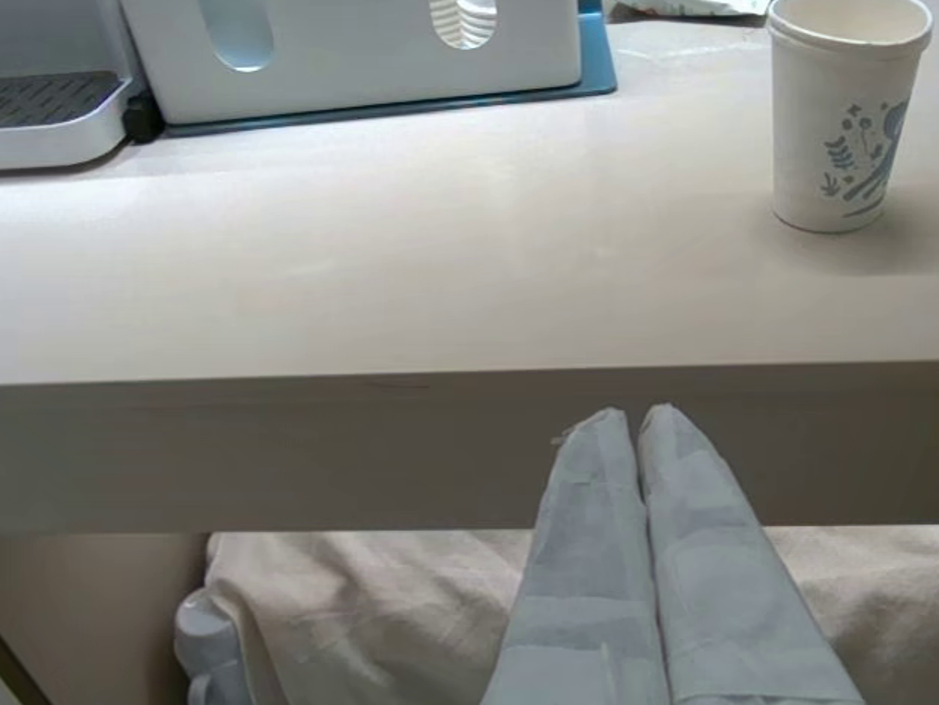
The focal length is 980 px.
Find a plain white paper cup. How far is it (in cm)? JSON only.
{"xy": [846, 29], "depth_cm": 44.5}
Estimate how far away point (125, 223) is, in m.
0.550
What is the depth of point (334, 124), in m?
0.628
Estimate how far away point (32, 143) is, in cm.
59.9
